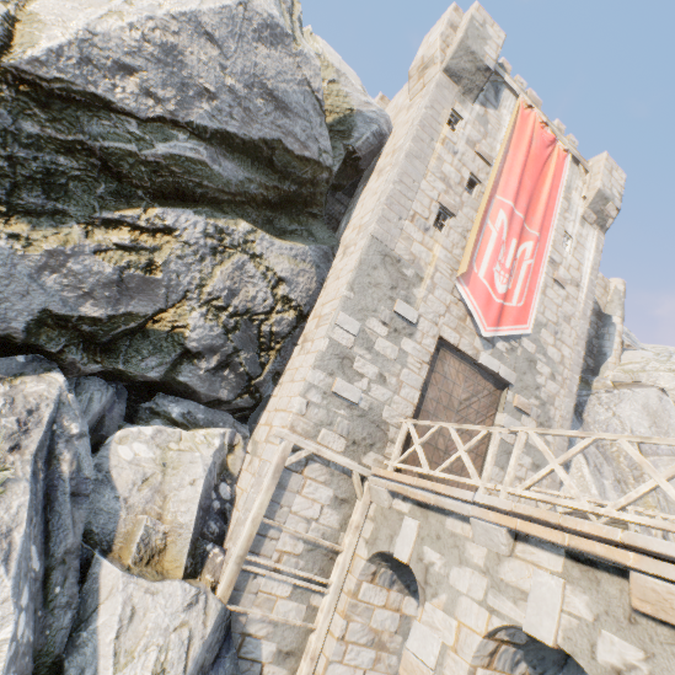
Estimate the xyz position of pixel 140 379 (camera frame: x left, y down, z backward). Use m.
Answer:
(4.15, 0.88, -8.28)

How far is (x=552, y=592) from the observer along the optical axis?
489 cm

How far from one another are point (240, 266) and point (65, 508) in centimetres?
583

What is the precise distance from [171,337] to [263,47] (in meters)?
7.45

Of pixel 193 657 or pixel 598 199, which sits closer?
pixel 193 657

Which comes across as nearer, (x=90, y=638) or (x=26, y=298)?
(x=90, y=638)

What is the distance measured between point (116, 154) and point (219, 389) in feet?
16.9

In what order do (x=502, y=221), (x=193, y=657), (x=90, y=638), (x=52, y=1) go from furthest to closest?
1. (x=502, y=221)
2. (x=52, y=1)
3. (x=193, y=657)
4. (x=90, y=638)

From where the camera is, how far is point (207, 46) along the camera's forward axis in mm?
8555

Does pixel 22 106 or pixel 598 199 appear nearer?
pixel 22 106

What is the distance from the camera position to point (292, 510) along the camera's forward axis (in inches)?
319

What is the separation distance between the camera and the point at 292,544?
26.2 ft

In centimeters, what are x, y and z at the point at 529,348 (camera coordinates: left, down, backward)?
(-606, 35, -1243)

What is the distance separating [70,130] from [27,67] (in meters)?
0.98

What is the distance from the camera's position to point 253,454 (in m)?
9.15

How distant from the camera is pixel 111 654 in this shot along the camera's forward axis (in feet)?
17.4

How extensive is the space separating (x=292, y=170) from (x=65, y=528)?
952cm

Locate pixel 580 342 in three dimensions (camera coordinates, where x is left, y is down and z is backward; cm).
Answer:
(-847, 17, -1371)

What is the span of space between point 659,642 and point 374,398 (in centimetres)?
619

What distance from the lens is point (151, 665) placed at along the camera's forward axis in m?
5.49

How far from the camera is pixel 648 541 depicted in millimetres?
4193

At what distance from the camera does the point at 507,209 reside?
1241 cm

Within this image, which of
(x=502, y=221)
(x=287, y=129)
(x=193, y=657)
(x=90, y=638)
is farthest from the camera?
(x=502, y=221)
